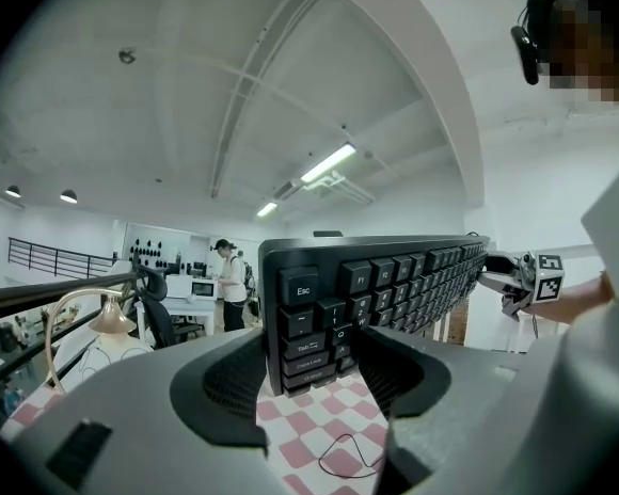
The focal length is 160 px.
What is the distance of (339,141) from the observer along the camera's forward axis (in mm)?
2570

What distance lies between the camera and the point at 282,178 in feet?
13.29

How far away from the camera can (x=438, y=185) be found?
234.9cm

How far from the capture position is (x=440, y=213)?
2.33 metres

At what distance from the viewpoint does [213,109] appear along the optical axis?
2025 mm

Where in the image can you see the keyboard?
(381, 287)

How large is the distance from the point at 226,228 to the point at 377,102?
575.8 cm

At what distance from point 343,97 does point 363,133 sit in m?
0.70

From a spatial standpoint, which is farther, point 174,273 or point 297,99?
point 174,273

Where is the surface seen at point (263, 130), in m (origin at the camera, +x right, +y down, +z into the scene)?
(-0.845, -2.097, 2.502)

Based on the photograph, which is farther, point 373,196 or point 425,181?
point 373,196

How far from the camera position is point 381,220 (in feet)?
10.82

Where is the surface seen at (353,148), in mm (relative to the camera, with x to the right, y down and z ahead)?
(617, -1398, 2039)

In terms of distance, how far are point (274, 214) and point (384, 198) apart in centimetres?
409.2

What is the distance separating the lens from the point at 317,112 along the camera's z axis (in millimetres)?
1776

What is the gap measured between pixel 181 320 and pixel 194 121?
12.185 ft

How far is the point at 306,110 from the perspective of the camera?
1.76 m

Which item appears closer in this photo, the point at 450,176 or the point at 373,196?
the point at 450,176
